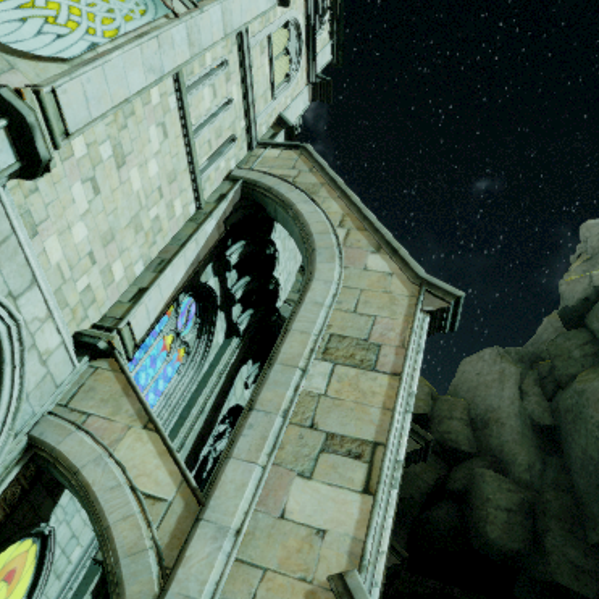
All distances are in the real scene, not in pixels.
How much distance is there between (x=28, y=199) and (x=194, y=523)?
201 inches

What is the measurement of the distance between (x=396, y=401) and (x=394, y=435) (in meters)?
0.54

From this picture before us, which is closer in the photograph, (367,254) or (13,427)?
(13,427)

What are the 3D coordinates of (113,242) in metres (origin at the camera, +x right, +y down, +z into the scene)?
(-3.49, -1.05, 9.42)

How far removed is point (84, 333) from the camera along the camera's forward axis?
8694 mm

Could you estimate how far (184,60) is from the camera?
32.4 ft

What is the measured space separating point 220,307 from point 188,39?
6.93 m

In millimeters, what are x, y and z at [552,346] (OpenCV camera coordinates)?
(8988, 1688, 19239)

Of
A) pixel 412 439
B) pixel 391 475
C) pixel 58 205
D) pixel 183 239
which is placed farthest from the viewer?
pixel 412 439

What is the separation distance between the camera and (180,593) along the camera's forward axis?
557cm

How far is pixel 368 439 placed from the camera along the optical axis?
23.6ft

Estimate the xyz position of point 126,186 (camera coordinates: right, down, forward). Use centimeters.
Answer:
(-328, -213, 955)

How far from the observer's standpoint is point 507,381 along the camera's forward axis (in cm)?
2002

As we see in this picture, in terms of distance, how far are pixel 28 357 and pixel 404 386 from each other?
558cm

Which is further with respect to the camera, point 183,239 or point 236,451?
point 183,239

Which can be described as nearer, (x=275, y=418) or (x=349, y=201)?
(x=275, y=418)

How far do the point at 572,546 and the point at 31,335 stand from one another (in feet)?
50.9

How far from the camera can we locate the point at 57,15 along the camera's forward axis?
766cm

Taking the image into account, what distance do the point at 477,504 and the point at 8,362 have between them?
15.0 m

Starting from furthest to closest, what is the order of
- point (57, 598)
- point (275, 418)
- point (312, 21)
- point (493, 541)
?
point (312, 21) > point (493, 541) > point (57, 598) > point (275, 418)

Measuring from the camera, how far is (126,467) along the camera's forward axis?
6950 mm

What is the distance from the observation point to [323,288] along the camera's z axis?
9739mm

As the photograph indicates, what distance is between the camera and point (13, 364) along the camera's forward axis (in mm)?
6959
